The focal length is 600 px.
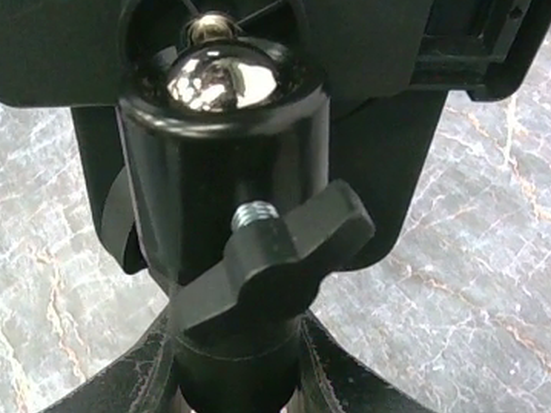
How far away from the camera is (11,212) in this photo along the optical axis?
0.311m

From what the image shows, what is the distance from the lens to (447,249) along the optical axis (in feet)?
0.895

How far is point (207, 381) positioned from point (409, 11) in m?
0.068

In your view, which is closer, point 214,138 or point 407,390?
point 214,138

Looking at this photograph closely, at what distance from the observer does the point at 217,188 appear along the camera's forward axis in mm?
76

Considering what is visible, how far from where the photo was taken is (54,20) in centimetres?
8.3

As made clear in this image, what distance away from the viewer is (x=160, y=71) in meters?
0.079

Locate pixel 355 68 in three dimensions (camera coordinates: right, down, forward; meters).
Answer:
(0.012, -0.021, 0.095)

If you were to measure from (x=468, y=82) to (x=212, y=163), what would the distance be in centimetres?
6.3

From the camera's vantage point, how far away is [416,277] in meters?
0.266

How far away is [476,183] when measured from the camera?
0.294 meters

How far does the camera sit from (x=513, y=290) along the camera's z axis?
0.258 m

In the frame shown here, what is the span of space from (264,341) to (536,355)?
182 mm

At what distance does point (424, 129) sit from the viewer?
4.80 inches

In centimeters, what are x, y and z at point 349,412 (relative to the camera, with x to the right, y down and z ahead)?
(1.0, 2.8, 8.0)

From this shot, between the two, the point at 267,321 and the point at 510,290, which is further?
the point at 510,290

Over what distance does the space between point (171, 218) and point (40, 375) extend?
0.206 m

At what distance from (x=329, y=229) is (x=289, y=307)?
0.043ft

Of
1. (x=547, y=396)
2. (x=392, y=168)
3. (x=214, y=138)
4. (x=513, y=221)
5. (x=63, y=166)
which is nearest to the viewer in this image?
(x=214, y=138)

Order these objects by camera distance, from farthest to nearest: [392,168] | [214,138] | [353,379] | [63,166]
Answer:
[63,166], [392,168], [353,379], [214,138]

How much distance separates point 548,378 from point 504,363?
0.017 m

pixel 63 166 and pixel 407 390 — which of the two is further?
pixel 63 166

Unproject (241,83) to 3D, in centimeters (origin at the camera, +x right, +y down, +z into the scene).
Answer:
(-0.4, -1.5, 7.5)
